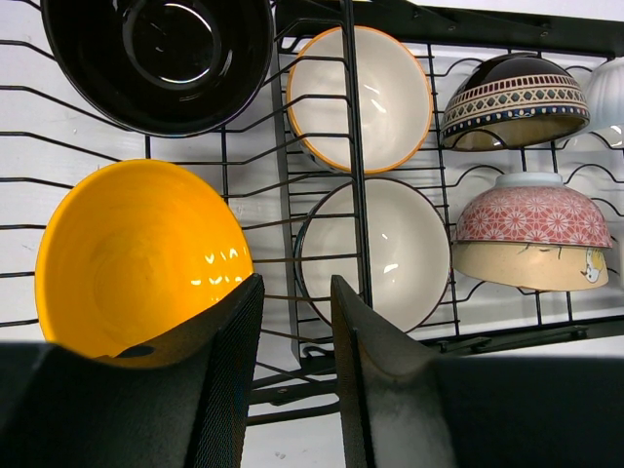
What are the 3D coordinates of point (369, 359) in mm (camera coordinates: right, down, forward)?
(11, 22, 70)

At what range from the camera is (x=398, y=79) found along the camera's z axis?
299 millimetres

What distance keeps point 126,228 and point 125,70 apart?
9.8 centimetres

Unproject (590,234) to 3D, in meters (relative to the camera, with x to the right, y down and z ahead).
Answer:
(0.192, -0.001, 0.259)

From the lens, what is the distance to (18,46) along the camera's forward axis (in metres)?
0.30

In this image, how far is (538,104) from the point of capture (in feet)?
0.88

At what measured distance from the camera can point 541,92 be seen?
27.1cm

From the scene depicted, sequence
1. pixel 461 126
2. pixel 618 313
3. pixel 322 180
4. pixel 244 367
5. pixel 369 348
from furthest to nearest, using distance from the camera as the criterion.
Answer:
1. pixel 618 313
2. pixel 322 180
3. pixel 461 126
4. pixel 244 367
5. pixel 369 348

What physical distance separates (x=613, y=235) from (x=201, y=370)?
1.623 feet

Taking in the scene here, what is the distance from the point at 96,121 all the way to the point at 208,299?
0.19 m

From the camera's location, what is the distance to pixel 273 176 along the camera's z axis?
1.126 ft

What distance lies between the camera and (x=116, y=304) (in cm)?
20.0

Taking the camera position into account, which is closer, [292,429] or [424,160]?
[292,429]

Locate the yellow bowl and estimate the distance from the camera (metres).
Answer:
[136,253], 0.212 metres

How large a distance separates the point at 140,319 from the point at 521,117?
28.5 centimetres

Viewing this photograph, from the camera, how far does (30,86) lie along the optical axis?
30.5 cm

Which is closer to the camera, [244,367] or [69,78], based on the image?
[244,367]

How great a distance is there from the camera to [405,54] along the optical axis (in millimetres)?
290
